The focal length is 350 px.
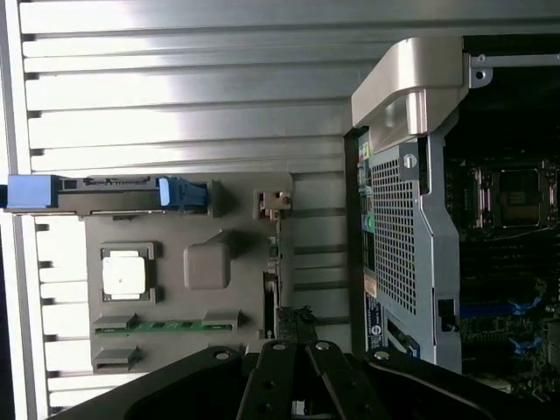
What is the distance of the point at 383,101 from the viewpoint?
236 mm

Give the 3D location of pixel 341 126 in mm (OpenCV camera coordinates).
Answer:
(67, -94, 370)

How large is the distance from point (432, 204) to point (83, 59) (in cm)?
37.5

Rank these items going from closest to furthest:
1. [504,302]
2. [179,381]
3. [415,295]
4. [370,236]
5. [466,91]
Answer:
[179,381], [466,91], [415,295], [370,236], [504,302]

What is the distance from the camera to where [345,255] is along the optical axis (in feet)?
1.234

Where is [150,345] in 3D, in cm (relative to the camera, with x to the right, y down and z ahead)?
(-13.8, 14.0, 36.5)

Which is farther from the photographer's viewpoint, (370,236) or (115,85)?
(115,85)

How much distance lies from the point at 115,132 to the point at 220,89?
0.122m

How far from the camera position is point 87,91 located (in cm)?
36.5

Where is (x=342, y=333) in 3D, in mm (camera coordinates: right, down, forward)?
(69, 131, 377)

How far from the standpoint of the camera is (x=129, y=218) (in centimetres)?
35.7

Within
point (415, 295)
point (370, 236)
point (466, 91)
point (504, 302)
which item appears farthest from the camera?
point (504, 302)

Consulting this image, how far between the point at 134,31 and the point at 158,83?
0.061 meters

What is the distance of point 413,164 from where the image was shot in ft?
0.724

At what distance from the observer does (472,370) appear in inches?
14.38

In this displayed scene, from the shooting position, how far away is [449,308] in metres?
0.209

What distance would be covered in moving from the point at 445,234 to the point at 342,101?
0.215 m

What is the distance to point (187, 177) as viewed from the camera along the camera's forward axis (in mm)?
361

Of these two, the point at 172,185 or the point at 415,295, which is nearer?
the point at 172,185

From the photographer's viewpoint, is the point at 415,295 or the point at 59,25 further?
the point at 59,25

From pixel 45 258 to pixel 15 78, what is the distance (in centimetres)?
19.4

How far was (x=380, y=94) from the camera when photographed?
239 millimetres

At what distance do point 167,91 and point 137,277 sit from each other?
0.650 ft
